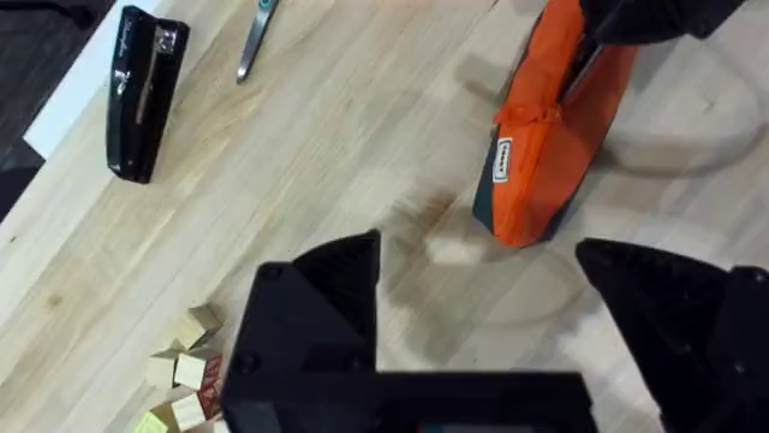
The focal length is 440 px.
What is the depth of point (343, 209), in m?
0.44
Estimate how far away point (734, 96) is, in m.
0.38
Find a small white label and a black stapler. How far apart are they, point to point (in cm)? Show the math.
Small white label: pixel (506, 142), depth ≈ 35.4 cm
Black stapler: pixel (150, 46), depth ≈ 46.2 cm
Difference in the image plane ≈ 36.5 cm
Depth difference = 46.2 - 35.4 = 10.8 cm
Total distance = √(difference in the image plane² + depth difference²) = √(36.5² + 10.8²) = 38.1 cm
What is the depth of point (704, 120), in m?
0.38
